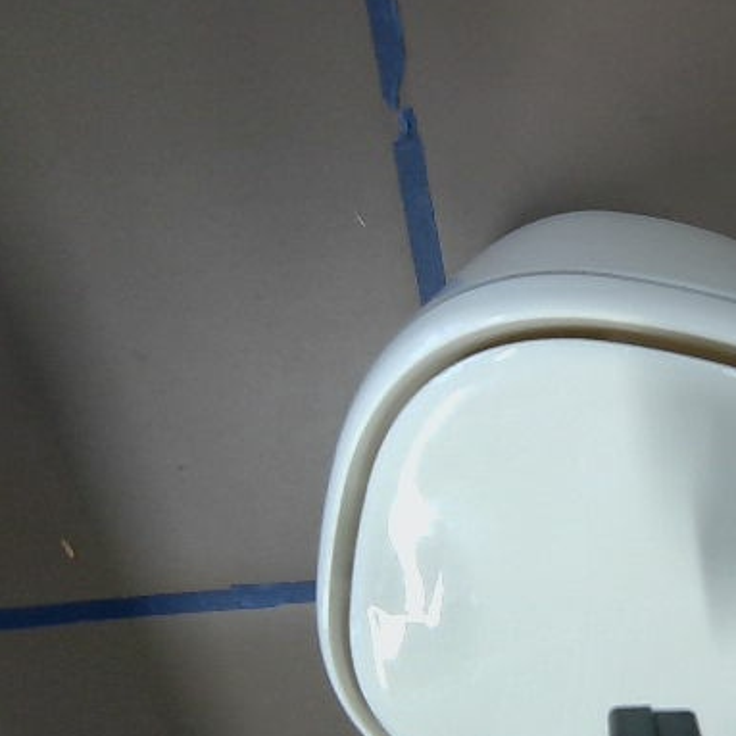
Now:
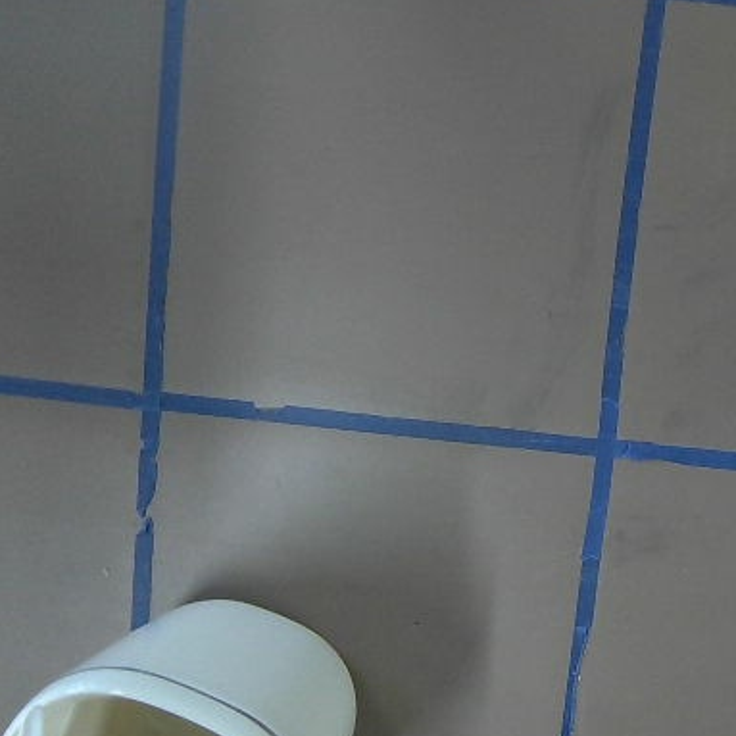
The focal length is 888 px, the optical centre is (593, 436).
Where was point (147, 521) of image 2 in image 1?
[405, 116]
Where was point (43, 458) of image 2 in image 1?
[206, 39]
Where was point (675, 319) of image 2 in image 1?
out of view
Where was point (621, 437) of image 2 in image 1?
out of view
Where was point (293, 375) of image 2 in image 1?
out of view
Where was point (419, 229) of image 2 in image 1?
out of view
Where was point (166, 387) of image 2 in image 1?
out of view
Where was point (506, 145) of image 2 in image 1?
out of view
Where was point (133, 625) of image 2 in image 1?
[424, 300]
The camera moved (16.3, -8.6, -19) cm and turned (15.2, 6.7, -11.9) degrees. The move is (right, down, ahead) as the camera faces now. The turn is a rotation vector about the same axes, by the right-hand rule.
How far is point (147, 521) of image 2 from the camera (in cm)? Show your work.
Match in image 1: (405, 116)
Lens distortion: small
Corrected for the turn = (405, 116) rotated by (-15.2, -6.7, 11.9) degrees = (354, 317)
Shift in x = 354 - 147 = 207 px
Pixels from centre = 354 - 593 = -239 px
Depth = (focal length * move right - pixels from centre * move ahead) / shift = (888 * 16.3 - (-239) * (-19)) / 207 = (14474.4 - 4541) / 207 = 9933.4 / 207 = 48.0 cm
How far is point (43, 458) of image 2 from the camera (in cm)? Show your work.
Match in image 1: (206, 39)
Lens distortion: small
Corrected for the turn = (206, 39) rotated by (-15.2, -6.7, 11.9) degrees = (183, 206)
Shift in y = 206 - 458 = -252 px
Pixels from centre = 206 - 436 = -230 px
Depth = (focal length * move down - pixels from centre * move ahead) / shift = (888 * (-8.6) - (-230) * (-19)) / (-252) = (-7636.8 - 4370) / (-252) = -12006.8 / (-252) = 47.6 cm
